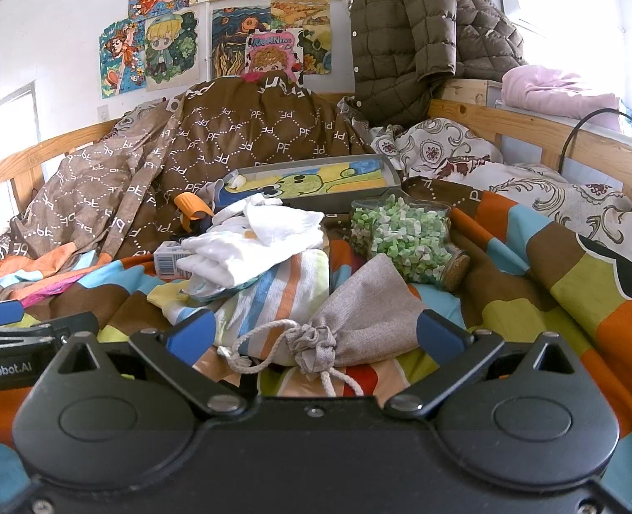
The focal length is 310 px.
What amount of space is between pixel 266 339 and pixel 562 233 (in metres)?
0.357

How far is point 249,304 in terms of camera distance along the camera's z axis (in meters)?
0.277

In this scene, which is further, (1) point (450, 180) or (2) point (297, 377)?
(1) point (450, 180)

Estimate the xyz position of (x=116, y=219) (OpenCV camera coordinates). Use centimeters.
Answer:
(-33.2, -6.0, 43.3)

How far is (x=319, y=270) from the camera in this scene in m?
0.294

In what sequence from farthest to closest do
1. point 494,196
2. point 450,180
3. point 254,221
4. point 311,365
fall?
1. point 450,180
2. point 494,196
3. point 254,221
4. point 311,365

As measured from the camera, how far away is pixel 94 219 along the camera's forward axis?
437mm

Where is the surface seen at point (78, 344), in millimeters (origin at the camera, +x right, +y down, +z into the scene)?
(-70, 26, 68)

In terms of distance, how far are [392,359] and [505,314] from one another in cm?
11.8

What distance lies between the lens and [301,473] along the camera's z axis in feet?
0.131

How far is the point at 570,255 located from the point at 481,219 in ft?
0.556

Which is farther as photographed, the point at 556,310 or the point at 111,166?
the point at 111,166

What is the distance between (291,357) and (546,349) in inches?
8.27

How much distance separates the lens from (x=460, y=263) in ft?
1.104

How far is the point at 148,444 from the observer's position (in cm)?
4.2

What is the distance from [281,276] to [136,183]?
0.434 m

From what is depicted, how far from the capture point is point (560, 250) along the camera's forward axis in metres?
0.272

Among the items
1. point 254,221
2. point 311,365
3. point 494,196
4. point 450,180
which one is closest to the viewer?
point 311,365

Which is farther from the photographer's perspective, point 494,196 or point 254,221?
point 494,196

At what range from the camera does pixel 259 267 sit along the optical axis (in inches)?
10.61

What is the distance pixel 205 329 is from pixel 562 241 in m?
0.376

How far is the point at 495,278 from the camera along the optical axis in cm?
29.7

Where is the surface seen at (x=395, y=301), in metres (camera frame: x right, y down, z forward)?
(0.078, 0.043, 0.293)
